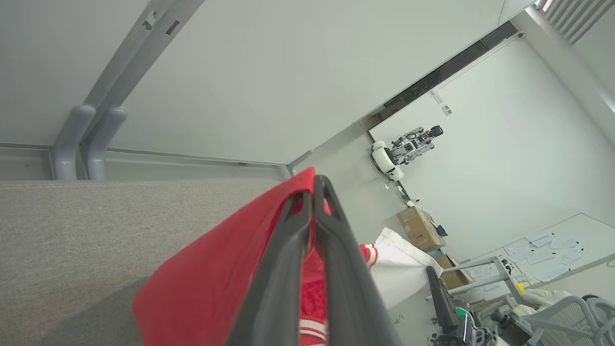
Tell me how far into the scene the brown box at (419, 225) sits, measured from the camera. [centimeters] 308.8 cm.
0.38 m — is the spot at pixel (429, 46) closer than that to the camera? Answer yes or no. No.
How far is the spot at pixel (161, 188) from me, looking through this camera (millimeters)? 412 mm.
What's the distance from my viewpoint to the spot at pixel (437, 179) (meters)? 3.680 m.
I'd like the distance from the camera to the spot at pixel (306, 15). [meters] 0.554 m.
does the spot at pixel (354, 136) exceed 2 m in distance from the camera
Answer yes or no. Yes.
